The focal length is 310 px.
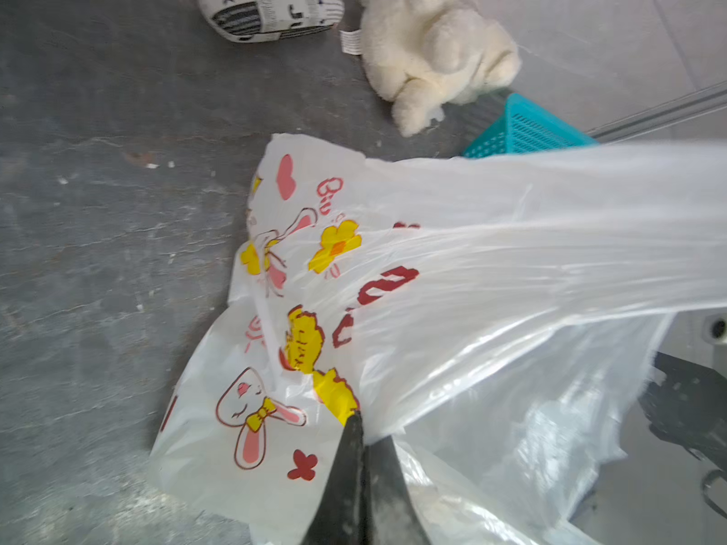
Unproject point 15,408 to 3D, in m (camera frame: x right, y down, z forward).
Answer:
(-0.237, 0.087, 0.212)

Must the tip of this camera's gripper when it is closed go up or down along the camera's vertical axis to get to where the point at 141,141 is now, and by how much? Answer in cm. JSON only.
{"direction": "up", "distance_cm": 15.1}

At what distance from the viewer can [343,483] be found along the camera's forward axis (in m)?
0.07

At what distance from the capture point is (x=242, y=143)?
0.991 ft

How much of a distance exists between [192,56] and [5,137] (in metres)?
0.15

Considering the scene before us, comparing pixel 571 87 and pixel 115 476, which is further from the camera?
pixel 571 87

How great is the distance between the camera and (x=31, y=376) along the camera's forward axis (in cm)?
21.7

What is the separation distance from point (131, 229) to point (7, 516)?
0.638 feet

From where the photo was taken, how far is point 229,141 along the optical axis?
295mm

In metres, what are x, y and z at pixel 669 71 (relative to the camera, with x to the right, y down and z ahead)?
(0.562, -0.346, 0.541)

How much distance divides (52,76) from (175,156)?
0.296 feet

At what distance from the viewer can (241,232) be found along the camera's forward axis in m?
0.30

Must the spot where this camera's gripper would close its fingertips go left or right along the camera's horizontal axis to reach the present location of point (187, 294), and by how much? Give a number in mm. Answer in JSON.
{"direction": "left", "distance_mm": 156}

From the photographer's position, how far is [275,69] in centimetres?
32.3

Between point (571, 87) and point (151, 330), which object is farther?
point (571, 87)

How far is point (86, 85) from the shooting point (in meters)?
0.24

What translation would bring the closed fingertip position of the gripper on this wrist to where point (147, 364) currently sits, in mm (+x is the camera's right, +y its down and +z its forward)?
(-178, 23, 157)

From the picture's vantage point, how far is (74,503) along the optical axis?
0.23m

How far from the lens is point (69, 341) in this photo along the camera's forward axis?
22.8 centimetres

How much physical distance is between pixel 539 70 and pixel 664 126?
360 millimetres

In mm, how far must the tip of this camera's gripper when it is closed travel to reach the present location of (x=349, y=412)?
8

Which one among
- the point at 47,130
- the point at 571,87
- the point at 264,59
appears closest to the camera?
the point at 47,130

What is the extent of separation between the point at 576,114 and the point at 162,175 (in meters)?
0.82

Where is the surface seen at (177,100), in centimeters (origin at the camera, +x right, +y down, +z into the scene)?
(-16.8, -14.7, 27.2)

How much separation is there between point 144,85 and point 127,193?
0.09m

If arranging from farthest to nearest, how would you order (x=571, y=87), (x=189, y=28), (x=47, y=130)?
(x=571, y=87), (x=189, y=28), (x=47, y=130)

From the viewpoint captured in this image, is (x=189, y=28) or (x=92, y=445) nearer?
(x=92, y=445)
